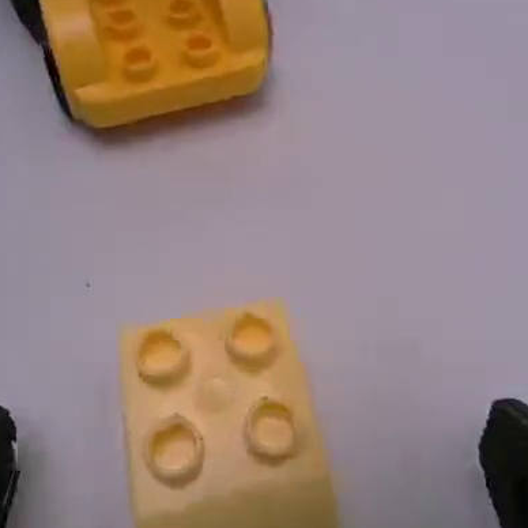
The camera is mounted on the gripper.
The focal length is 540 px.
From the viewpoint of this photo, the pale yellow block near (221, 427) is 4 inches away.
